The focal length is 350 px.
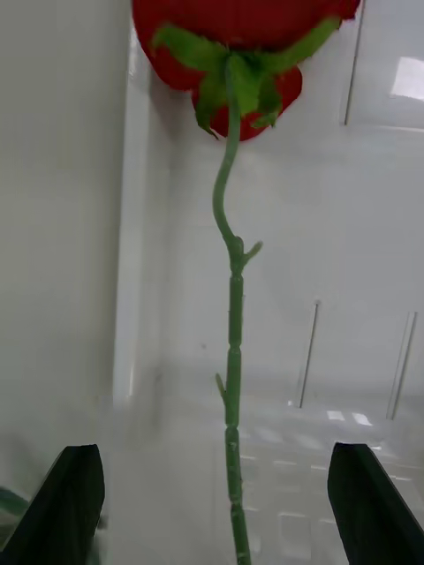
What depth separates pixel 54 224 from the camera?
23.0cm

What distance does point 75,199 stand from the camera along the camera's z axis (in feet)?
0.74

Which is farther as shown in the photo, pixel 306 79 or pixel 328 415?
pixel 328 415

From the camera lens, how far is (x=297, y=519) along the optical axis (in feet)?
0.62

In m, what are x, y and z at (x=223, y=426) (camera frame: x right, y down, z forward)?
(0.011, 0.101, 0.243)

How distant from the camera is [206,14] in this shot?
0.430 ft

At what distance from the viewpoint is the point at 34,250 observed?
23.5cm

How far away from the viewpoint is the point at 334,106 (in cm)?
19.5

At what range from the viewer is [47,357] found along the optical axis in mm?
249

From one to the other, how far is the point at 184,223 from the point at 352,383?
0.15m

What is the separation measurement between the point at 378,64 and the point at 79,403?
288 mm

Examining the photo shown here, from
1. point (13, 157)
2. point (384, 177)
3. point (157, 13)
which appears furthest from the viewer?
point (13, 157)

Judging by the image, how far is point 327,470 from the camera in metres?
0.22

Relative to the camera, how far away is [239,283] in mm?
218

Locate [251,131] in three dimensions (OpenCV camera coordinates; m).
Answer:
(0.025, -0.086, 0.196)

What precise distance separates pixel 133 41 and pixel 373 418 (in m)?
0.26

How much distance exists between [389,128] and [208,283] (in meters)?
0.14

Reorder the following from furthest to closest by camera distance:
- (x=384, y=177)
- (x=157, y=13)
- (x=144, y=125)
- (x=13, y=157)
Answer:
(x=13, y=157) > (x=384, y=177) > (x=144, y=125) > (x=157, y=13)

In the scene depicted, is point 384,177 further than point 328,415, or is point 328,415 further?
point 328,415

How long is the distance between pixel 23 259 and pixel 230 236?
5.63 inches

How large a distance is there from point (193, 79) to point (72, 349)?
188mm

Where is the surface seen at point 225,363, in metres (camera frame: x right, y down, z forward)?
(0.012, 0.053, 0.230)

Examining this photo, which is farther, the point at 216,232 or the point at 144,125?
the point at 216,232
